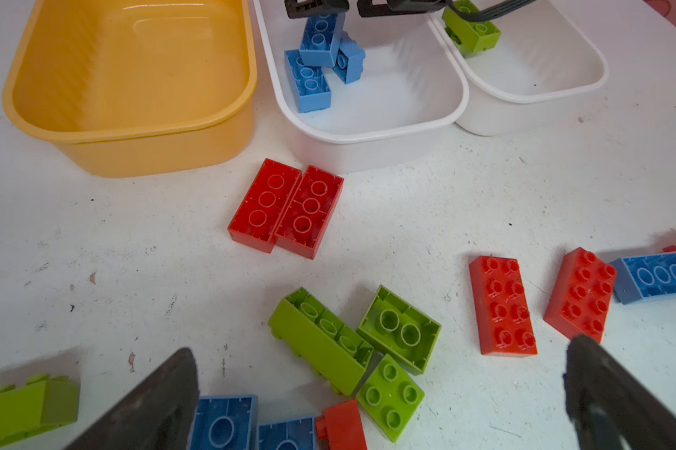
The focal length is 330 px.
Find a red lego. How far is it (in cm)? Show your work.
Position in the image: (504, 324)
Endpoints: (476, 309), (526, 302)
Apparent size = √((526 − 476)² + (309 − 302)²) = 50 px
Physical size ≈ 3.7 cm
Depth = focal length × physical size / apparent size = 330 × 3.7 / 50 = 24.4 cm
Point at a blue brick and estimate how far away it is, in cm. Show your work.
Position in the image: (662, 276)
Endpoints: (656, 254), (661, 298)
Apparent size = √((661 − 656)² + (298 − 254)²) = 44 px
Physical size ≈ 3.8 cm
Depth = focal length × physical size / apparent size = 330 × 3.8 / 44 = 28.5 cm
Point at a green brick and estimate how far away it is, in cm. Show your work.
Position in the image: (304, 324)
Endpoints: (278, 304), (363, 376)
Apparent size = √((363 − 278)² + (376 − 304)²) = 111 px
Physical size ≈ 6.4 cm
Depth = focal length × physical size / apparent size = 330 × 6.4 / 111 = 19.0 cm
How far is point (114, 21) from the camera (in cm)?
35.0
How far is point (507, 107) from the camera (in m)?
0.293
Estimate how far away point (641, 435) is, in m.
0.063
